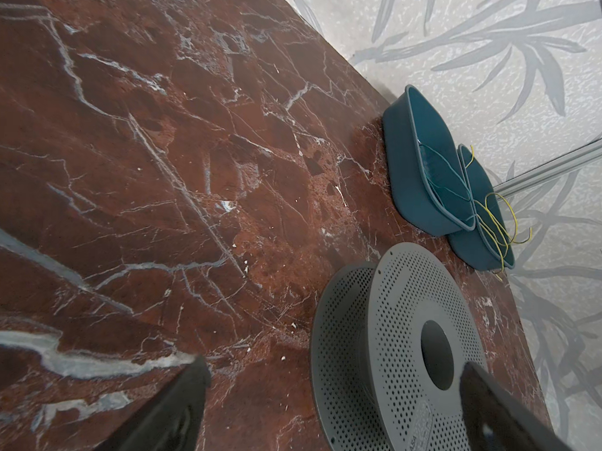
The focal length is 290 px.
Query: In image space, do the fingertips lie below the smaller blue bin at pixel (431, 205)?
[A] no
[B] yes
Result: [B]
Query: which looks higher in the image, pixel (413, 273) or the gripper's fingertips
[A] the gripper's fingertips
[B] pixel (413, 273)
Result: [B]
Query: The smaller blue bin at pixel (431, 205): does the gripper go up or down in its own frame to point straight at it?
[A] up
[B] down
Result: [B]
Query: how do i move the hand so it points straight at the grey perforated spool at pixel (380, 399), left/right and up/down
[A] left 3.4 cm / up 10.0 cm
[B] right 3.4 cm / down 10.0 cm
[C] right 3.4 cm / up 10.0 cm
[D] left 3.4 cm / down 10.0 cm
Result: [B]
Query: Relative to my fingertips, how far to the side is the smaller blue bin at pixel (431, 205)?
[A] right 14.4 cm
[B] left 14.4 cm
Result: [A]
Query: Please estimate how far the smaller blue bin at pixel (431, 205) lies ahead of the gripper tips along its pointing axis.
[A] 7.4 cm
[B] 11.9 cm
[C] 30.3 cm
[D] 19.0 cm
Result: [C]
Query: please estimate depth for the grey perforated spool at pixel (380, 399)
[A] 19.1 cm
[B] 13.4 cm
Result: [A]
